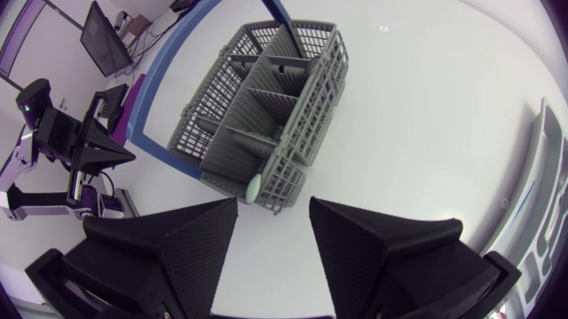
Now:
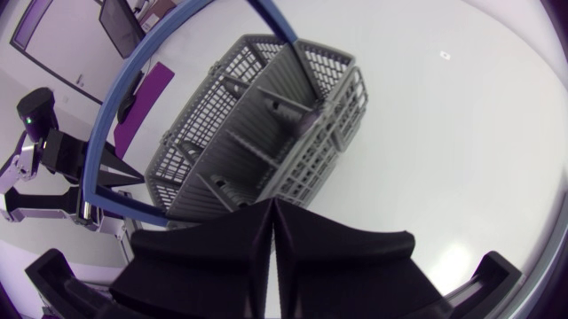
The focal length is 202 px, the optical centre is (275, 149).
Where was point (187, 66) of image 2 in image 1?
[169, 73]
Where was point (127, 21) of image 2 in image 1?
[108, 39]
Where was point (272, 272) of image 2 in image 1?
[258, 219]
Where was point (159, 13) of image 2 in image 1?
[134, 31]
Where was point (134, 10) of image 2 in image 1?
[114, 28]
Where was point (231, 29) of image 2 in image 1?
[205, 37]
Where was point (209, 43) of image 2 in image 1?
[186, 51]
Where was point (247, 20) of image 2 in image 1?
[218, 28]
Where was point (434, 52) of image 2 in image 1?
[373, 28]
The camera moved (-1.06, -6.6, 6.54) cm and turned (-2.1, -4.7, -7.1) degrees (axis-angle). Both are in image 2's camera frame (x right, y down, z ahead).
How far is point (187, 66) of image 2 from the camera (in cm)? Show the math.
Same point in image 1: (169, 73)
Lens distortion: too large to triangulate
Depth by eye ≈ 49.9 cm
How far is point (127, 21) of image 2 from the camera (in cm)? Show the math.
Same point in image 1: (108, 39)
Lens distortion: too large to triangulate
Depth by eye ≈ 50.7 cm
